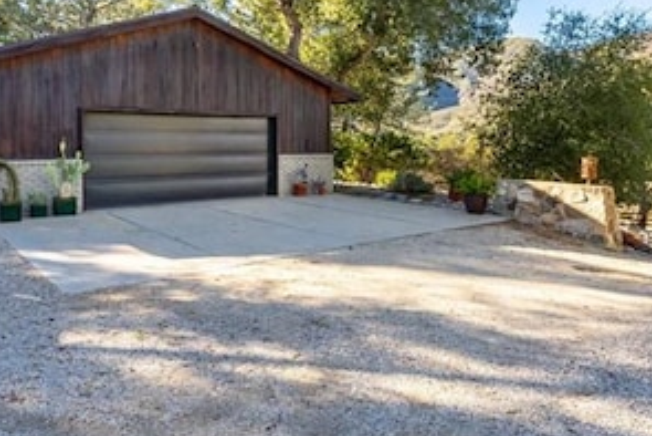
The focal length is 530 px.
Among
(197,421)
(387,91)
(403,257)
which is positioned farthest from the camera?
(387,91)

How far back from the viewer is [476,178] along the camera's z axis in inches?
416

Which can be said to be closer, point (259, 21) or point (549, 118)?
point (549, 118)

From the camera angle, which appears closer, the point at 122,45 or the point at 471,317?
the point at 471,317

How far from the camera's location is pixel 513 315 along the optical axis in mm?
4798

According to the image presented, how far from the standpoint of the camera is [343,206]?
1118 centimetres

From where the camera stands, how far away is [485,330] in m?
4.41

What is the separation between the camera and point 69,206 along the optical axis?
9.74 meters

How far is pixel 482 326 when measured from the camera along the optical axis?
14.8ft

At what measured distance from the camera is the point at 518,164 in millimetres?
11864

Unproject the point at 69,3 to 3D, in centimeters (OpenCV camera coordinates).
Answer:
(-1296, -1102, 2598)

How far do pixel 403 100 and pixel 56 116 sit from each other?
38.7ft

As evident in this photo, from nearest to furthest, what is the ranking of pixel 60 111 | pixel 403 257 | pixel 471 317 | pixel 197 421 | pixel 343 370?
pixel 197 421, pixel 343 370, pixel 471 317, pixel 403 257, pixel 60 111

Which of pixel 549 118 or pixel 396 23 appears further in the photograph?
pixel 396 23

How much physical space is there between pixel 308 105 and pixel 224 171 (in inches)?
109

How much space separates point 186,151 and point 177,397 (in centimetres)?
877

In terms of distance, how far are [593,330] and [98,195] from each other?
9067mm

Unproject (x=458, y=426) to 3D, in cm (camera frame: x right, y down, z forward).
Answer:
(71, 108, 299)

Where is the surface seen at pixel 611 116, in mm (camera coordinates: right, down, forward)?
(6113, -2241, 11069)

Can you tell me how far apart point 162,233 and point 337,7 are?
8655 millimetres

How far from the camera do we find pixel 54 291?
524 cm

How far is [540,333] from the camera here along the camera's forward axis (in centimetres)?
439

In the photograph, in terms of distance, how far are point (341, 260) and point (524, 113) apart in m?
7.16
